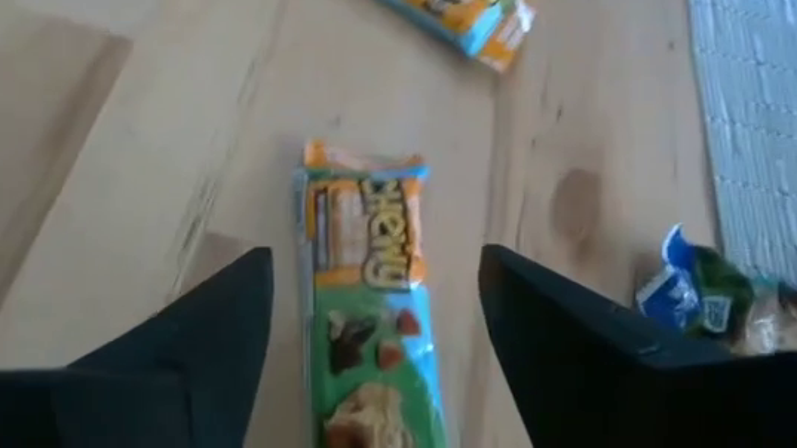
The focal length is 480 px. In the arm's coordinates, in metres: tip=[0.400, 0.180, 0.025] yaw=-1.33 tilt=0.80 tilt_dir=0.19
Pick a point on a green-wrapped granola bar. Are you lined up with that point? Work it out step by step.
Green-wrapped granola bar: pixel (368, 301)
Spot straight below the gripper: (368, 281)
Error right in the image ≈ 0.000 m
Error up in the image ≈ -0.005 m
Image right, in the arm's axes = (cos(yaw), sin(yaw)) = (cos(-1.33), sin(-1.33)) = (0.238, -0.971)
Image up, in the arm's axes = (-sin(yaw), cos(yaw)) = (0.971, 0.238)
Move = error right × image right + error up × image up = 0.000 × (0.238, -0.971) + (-0.005) × (0.971, 0.238) = (-0.005, -0.001) m
Goal = tip + move = (0.400, 0.180) + (-0.005, -0.001) = (0.395, 0.179) m
Length of the move = √((-0.005)² + (-0.001)²) = 0.005 m
Lined up (within 0.02 m)? 0.005 < 0.02, so yes
